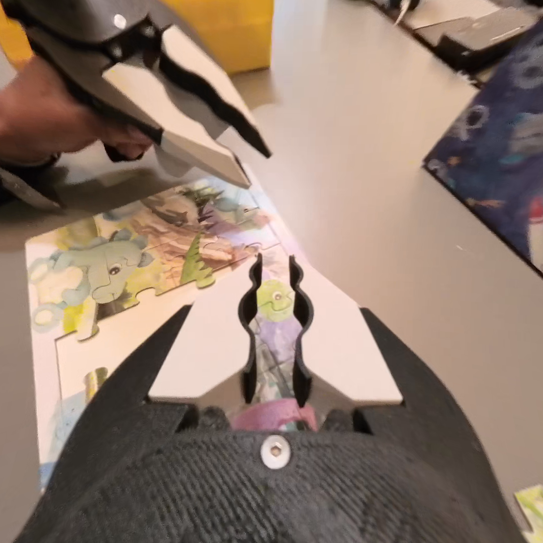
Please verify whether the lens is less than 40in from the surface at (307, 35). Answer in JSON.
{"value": true}

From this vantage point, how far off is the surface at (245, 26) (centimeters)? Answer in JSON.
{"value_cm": 29.8}

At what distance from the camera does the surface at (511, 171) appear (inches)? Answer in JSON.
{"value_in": 7.7}

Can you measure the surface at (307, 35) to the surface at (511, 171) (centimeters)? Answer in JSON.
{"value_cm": 35.4}

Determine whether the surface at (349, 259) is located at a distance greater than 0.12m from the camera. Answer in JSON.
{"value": true}

